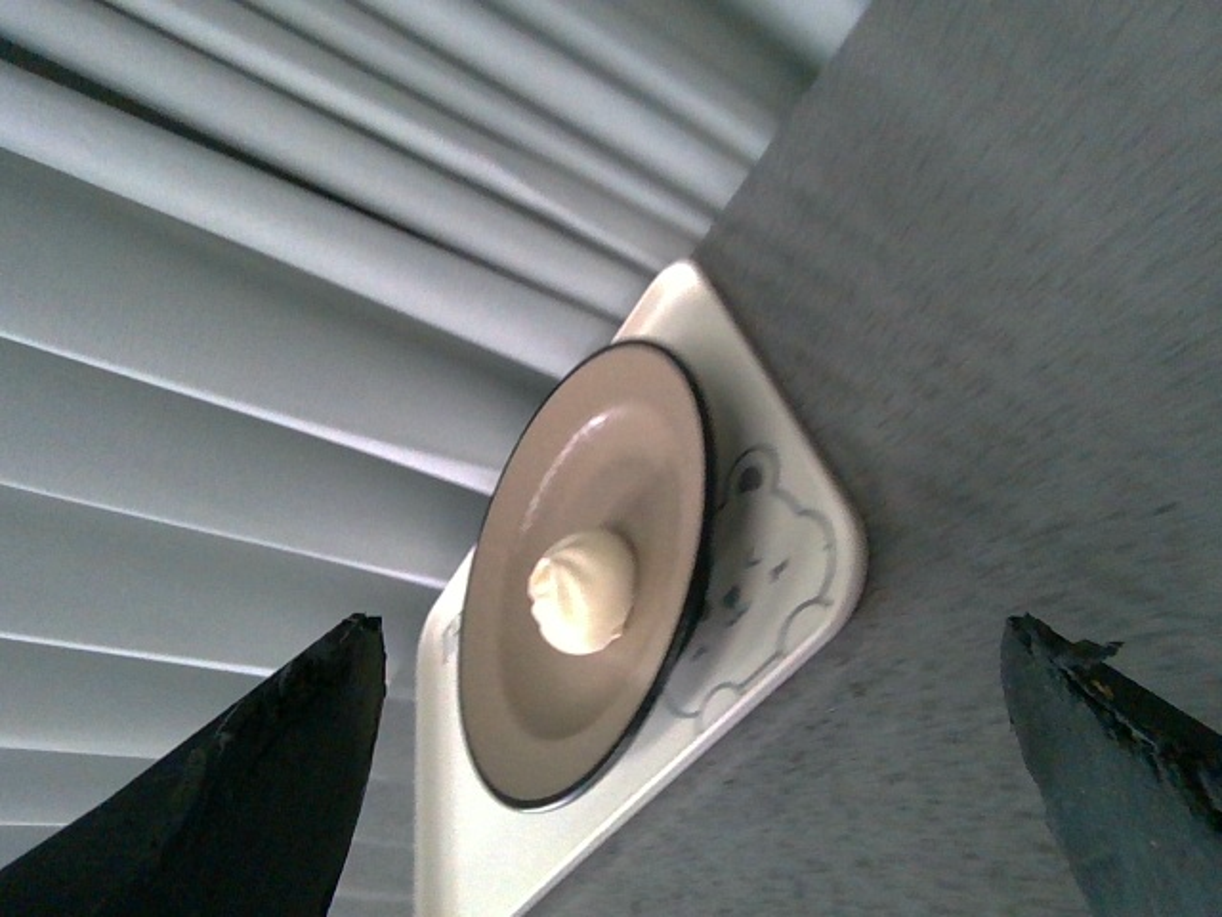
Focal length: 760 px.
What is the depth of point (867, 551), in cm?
27.2
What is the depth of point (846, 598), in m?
0.265
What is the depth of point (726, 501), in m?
0.345
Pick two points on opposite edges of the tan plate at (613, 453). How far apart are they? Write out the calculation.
Actual size ≈ 20.7 cm
Opposite edges: (540, 806), (637, 342)
Size in pixels = √((637 - 540)² + (806 - 342)²) = 474 px
